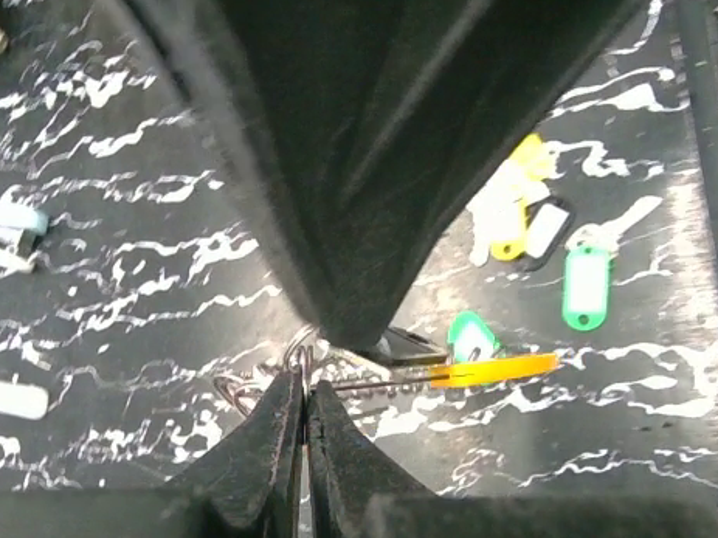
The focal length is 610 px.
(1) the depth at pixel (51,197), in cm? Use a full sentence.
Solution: From the viewpoint of this photo, pixel (51,197) is 50.3cm away.
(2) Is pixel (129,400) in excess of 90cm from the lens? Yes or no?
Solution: no
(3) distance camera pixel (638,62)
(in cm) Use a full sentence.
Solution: The distance between the lens and pixel (638,62) is 37.6cm.
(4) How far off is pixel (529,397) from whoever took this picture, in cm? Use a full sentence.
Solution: The distance from the camera to pixel (529,397) is 35.4cm.
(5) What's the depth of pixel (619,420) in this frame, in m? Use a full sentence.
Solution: Seen from the camera, pixel (619,420) lies at a depth of 0.338m.
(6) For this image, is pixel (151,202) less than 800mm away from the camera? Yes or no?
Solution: yes
